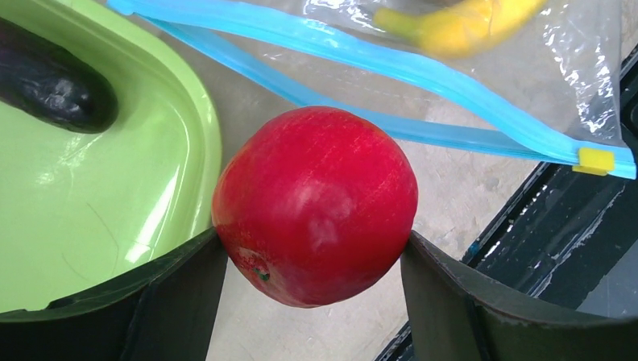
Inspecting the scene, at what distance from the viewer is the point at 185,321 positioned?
102 millimetres

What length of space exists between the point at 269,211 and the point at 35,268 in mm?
240

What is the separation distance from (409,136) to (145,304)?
0.485ft

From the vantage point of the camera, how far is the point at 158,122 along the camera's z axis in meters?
0.24

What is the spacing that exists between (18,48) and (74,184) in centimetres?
9.1

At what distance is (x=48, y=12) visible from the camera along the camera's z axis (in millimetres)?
199

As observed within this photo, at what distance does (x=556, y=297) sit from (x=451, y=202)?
14.3cm

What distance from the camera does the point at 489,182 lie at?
11.48 inches

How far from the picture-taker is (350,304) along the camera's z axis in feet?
0.97

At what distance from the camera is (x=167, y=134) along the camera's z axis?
24.7cm

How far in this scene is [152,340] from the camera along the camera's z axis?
0.274 ft

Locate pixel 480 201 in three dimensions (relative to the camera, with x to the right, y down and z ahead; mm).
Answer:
(139, 18, 294)

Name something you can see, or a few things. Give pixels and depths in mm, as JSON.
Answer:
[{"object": "red apple", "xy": [314, 204], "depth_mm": 109}, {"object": "dark fruit", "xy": [46, 79], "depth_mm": 197}, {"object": "tray", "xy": [90, 201], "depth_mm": 248}]

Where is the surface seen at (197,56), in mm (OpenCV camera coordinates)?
(-84, -86, 242)

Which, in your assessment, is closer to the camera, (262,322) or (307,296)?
(307,296)

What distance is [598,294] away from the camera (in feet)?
1.05

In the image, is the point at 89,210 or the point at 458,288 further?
the point at 89,210

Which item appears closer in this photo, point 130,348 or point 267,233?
point 130,348
